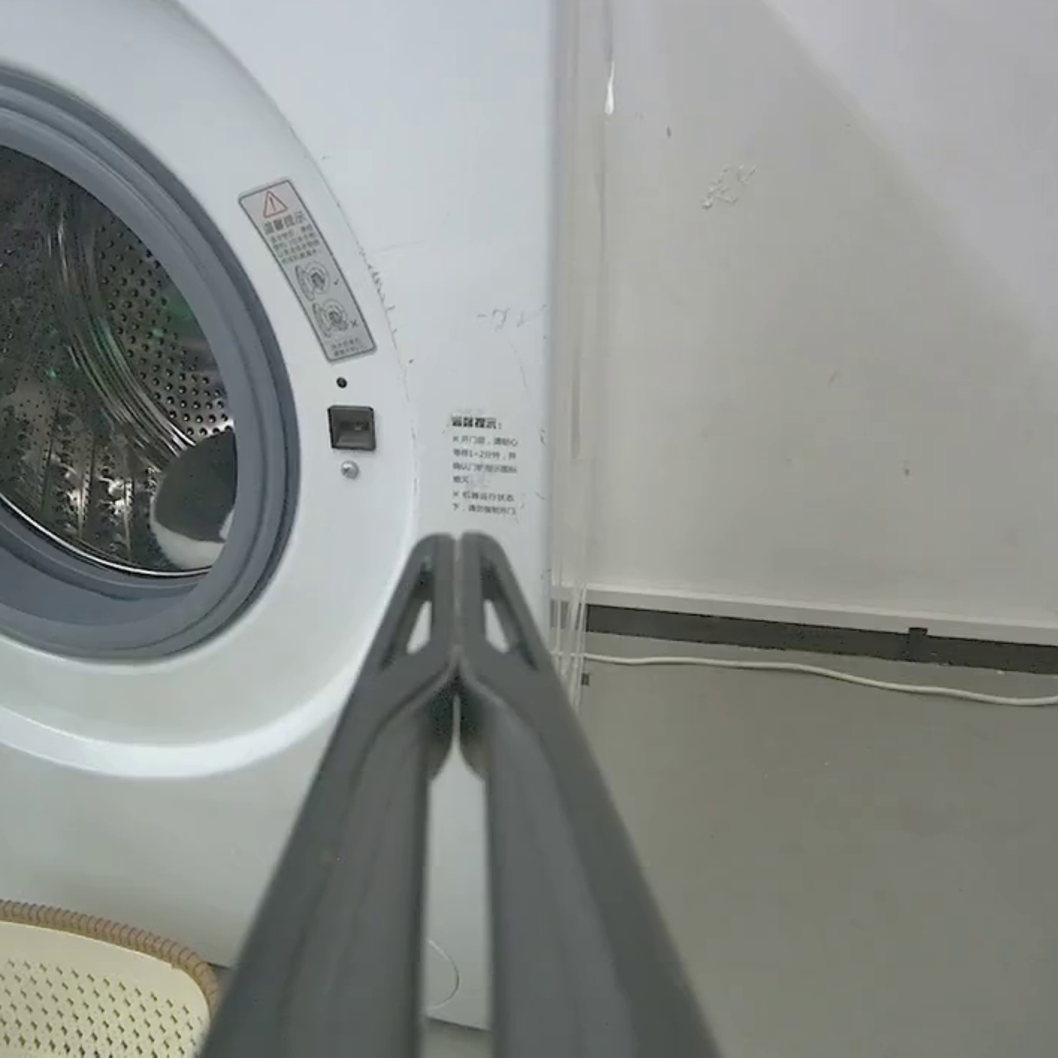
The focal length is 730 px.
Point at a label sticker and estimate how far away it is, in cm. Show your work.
Location: (274, 208)
Opposite edges: (263, 186), (357, 355)
Span in the image = √((357 − 263)² + (355 − 186)²) = 193 px
Real span ≈ 8.1 cm
Depth = focal length × real span ÷ span in the image = 730 × 8.1 ÷ 193 = 30.6 cm
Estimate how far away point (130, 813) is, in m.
0.51
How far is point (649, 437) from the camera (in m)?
0.84
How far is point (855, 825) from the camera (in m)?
0.68
